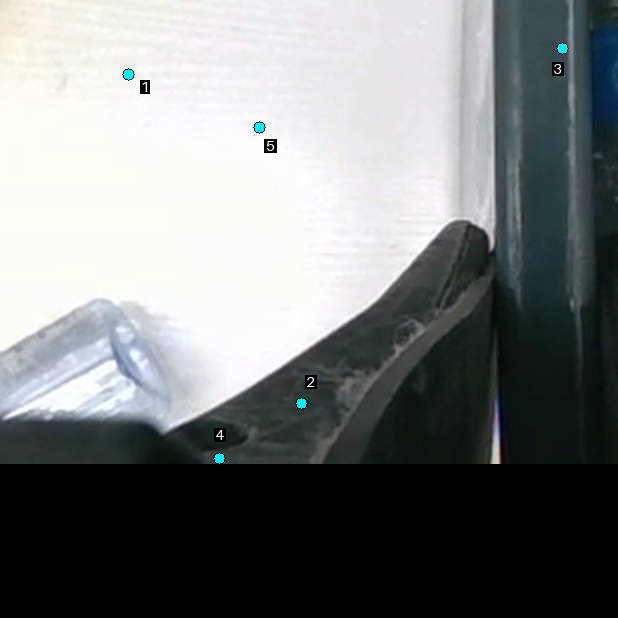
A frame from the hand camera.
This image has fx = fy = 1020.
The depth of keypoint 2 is 3 inches.
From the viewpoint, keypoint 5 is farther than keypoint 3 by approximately 14 inches.
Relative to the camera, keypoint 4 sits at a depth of 3 inches.
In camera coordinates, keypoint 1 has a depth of 18 inches.
